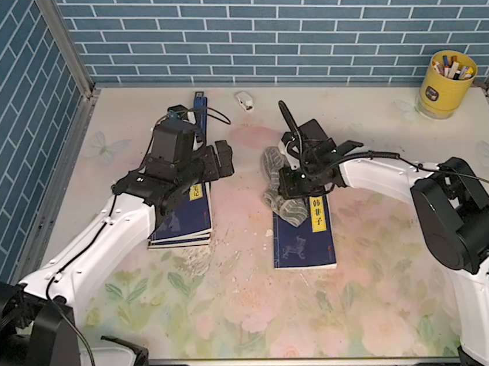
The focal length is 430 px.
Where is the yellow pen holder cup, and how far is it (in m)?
(445, 89), 1.087 m
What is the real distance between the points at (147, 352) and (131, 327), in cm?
14.7
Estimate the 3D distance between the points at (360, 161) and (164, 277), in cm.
48.6
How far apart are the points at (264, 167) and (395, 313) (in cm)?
42.2
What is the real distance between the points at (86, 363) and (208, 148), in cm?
36.6
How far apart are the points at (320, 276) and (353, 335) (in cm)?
12.4
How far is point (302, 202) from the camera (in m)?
0.967
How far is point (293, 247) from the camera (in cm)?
91.5
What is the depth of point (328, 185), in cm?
77.5
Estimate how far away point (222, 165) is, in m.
0.783
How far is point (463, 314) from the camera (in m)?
0.632
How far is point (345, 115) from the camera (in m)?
1.172
